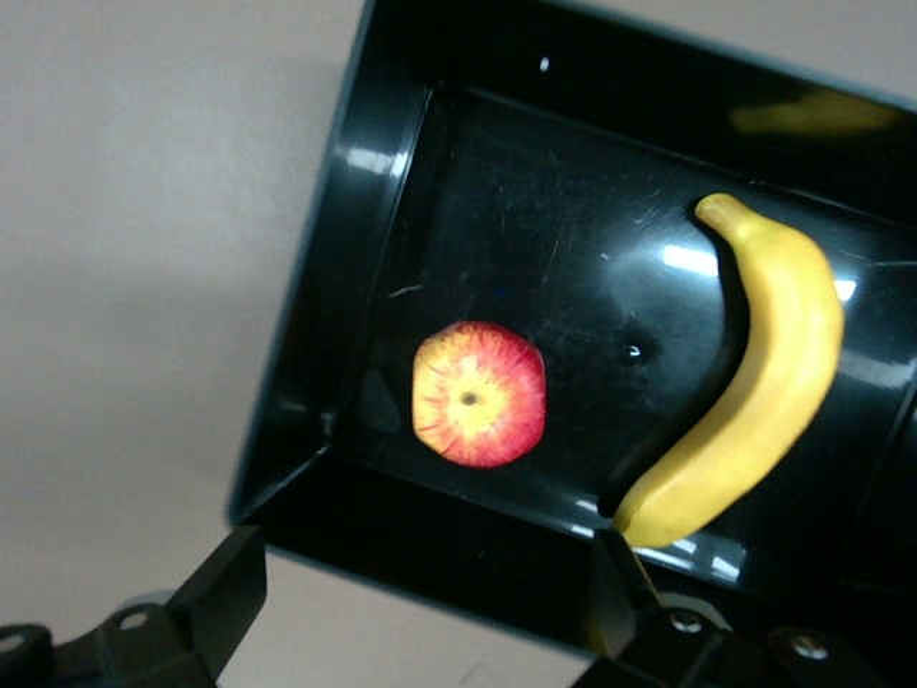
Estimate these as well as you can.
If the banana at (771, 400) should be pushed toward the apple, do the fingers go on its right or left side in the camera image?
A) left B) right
B) right
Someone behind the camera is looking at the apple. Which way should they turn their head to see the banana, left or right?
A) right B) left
A) right
